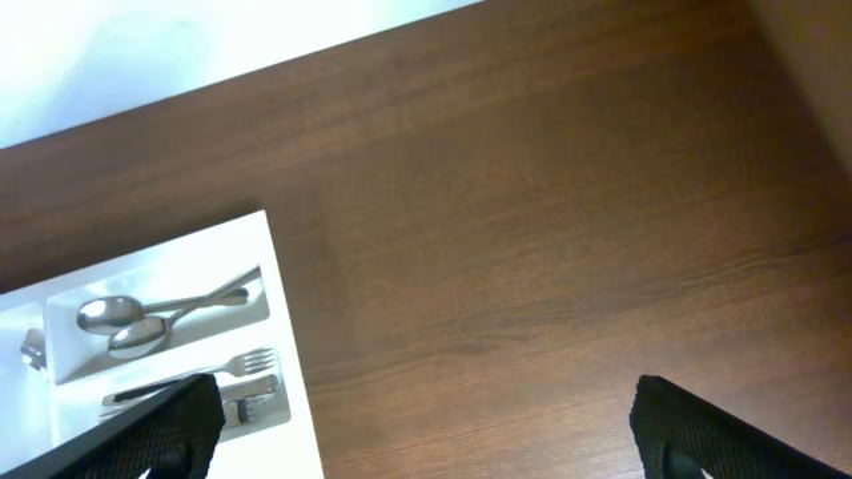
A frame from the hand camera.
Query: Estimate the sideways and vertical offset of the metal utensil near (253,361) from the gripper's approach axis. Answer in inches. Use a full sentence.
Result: To center the metal utensil near (253,361) on the tool axis, the gripper moves 7.3 inches left and 9.7 inches down.
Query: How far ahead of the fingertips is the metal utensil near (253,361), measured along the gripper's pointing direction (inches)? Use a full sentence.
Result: For the fingertips to be even with the metal utensil near (253,361), the arm must advance 11.7 inches.
